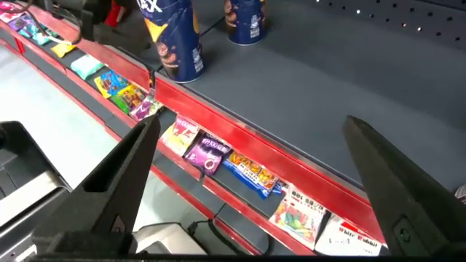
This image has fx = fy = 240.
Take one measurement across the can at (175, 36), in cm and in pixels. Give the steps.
Real size ≈ 5.9 cm
Opposite edges: (155, 44), (198, 28)
Apparent size = √((198 - 155)² + (44 - 28)²) = 46 px
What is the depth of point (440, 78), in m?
0.332
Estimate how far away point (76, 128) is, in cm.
145.3
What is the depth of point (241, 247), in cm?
102.1
